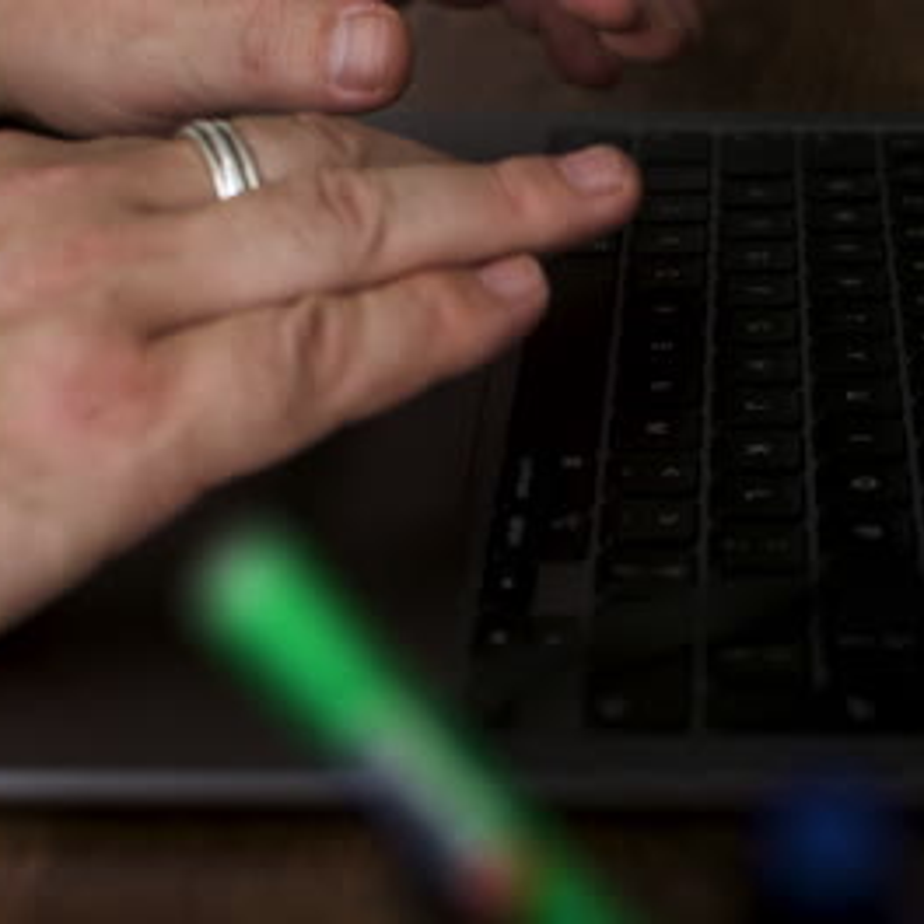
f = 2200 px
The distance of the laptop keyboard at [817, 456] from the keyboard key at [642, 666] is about 5.8 centimetres.
